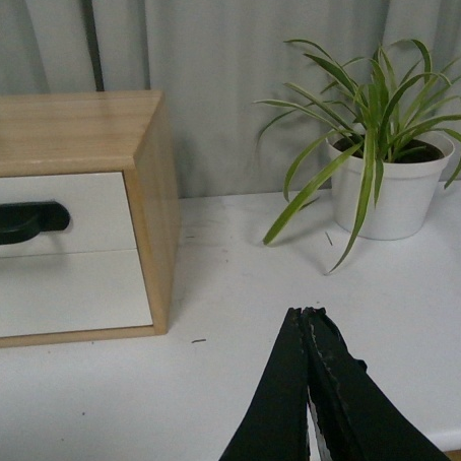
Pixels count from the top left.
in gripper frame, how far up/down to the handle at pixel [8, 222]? Down 9 centimeters
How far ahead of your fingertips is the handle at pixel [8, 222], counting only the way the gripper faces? 21 centimeters
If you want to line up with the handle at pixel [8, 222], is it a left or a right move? Left
